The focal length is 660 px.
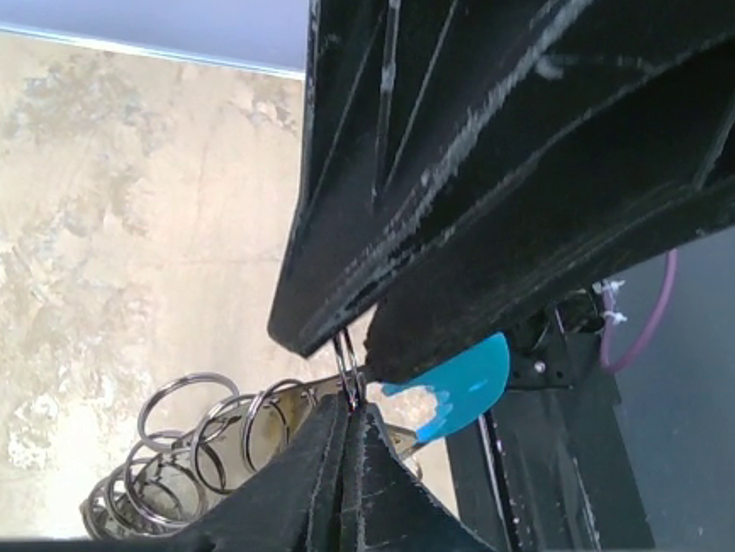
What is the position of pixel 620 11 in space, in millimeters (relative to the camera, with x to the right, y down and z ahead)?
(27, -28, 70)

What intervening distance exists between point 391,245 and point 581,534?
1.454ft

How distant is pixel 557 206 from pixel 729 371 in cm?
59.1

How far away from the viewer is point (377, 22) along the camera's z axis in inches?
4.77

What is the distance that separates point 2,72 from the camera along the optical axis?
56.7 cm

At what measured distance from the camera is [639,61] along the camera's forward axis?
74mm

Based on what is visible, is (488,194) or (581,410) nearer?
(488,194)

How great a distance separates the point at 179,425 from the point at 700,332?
18.95 inches

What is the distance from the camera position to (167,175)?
1.821 feet

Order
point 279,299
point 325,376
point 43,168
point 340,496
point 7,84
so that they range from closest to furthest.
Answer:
point 340,496
point 279,299
point 325,376
point 43,168
point 7,84

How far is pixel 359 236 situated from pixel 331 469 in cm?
3.7

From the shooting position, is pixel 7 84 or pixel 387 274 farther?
pixel 7 84

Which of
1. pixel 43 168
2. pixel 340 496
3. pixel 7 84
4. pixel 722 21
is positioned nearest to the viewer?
pixel 722 21

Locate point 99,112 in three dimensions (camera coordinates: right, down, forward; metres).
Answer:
(-0.228, -0.138, 0.572)

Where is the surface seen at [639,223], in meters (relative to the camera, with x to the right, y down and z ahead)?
(0.043, -0.008, 0.104)

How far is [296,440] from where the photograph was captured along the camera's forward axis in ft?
0.372

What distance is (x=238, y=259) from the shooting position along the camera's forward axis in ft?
1.736

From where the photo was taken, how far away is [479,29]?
3.93 inches

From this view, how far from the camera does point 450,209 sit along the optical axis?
0.097 meters

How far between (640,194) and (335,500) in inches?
2.49

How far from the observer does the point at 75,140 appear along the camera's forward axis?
0.548 metres

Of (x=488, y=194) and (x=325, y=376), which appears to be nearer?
(x=488, y=194)

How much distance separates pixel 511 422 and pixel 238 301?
231mm
